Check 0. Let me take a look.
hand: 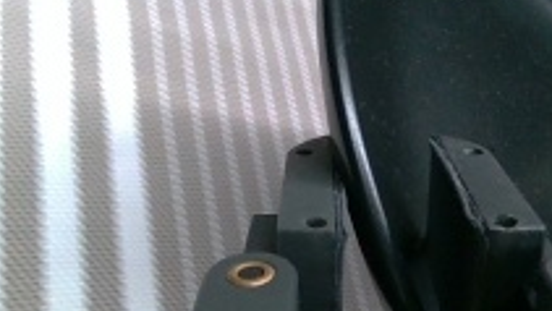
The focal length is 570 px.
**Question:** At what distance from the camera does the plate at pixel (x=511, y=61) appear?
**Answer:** 19.1 cm

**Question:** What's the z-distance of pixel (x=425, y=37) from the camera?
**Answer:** 16.9 cm

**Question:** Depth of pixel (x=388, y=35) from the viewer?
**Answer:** 15.8 cm

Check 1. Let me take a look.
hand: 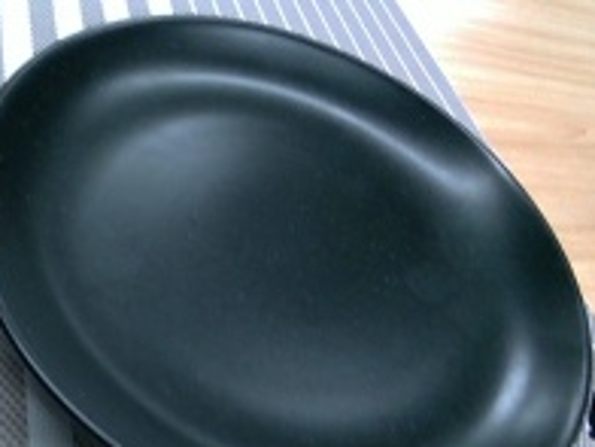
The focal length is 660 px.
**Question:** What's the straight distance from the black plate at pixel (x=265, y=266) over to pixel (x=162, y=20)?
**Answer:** 10.5 cm

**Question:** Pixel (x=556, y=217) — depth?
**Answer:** 32.9 cm

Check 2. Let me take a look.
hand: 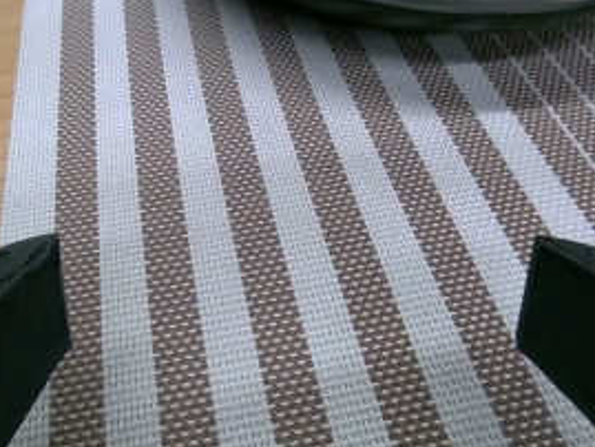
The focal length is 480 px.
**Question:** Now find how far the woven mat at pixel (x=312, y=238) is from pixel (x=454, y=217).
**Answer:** 3.8 cm

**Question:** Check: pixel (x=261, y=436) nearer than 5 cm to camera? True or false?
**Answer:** False

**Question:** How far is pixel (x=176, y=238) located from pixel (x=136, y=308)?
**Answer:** 2.1 cm

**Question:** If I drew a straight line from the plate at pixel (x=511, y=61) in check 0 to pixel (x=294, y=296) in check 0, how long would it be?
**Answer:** 15.5 cm

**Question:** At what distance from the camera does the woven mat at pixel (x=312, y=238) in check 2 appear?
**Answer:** 12.3 cm

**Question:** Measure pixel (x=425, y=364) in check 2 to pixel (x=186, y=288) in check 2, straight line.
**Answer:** 5.6 cm

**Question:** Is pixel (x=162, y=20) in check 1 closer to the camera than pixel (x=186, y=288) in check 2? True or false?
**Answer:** False

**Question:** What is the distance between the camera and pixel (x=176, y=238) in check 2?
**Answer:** 12.0 cm

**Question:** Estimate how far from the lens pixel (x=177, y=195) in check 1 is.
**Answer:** 23.5 cm

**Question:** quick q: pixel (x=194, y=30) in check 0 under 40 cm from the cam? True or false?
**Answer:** True

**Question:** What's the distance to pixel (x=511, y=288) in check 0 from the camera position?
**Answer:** 7.3 cm

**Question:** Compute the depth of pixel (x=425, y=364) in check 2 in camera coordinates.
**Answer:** 10.7 cm

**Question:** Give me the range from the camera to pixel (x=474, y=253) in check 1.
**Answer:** 26.4 cm

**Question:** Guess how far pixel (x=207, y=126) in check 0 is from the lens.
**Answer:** 23.1 cm

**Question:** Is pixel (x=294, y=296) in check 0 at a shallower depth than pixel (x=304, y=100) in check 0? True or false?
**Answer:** True

